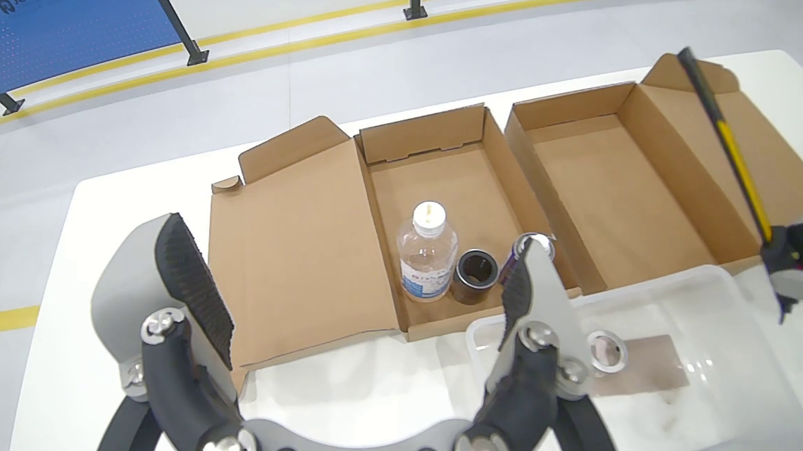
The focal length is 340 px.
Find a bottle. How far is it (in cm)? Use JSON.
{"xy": [425, 255], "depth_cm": 35.0}
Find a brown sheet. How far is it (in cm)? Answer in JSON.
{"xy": [644, 364], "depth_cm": 39.3}
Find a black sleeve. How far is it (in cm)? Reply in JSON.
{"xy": [473, 276], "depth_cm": 42.4}
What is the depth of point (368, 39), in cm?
211.4
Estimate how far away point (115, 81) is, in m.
2.206
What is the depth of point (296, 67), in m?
2.059
